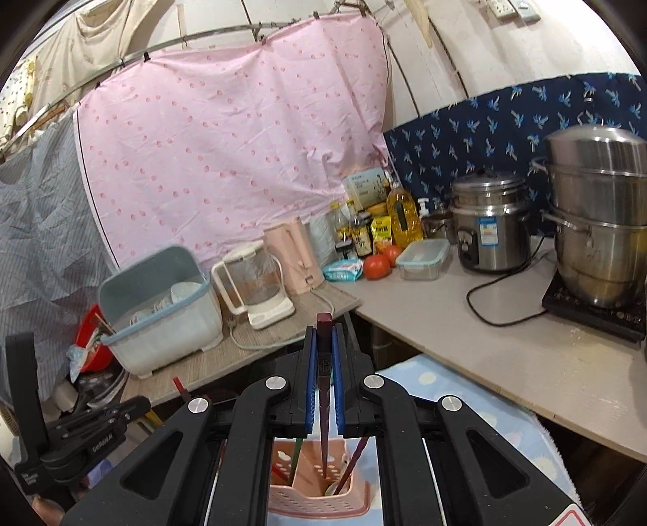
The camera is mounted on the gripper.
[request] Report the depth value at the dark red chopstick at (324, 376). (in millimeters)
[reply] That's 118mm.
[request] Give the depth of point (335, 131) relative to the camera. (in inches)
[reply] It's roughly 38.1in from the lens.
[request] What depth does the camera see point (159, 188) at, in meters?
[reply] Maybe 0.711m.
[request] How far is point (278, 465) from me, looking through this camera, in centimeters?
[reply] Point (278, 465) sits about 25.8cm away.
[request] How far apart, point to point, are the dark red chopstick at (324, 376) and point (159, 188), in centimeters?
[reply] Just about 90.3cm.
